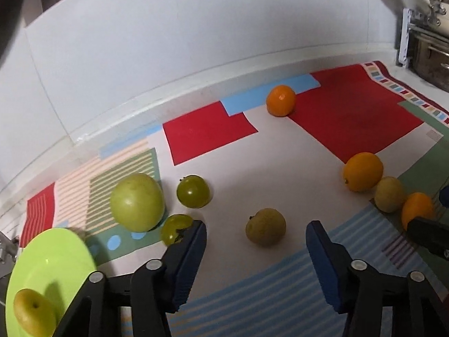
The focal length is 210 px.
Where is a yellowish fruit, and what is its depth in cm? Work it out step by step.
Position in the image: (265, 229)
Edge pixels: (252, 241), (280, 213)
Span in the image = sqrt((280 - 252)^2 + (241 - 213)^2) = 40 px
True span ≈ 2.8 cm
Distance = focal length * true span / span in the image = 210 * 2.8 / 40 = 14.7 cm
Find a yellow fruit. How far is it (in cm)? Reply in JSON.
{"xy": [362, 171], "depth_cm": 15.5}
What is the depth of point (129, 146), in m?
0.250
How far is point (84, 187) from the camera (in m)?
0.214
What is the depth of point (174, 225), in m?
0.140
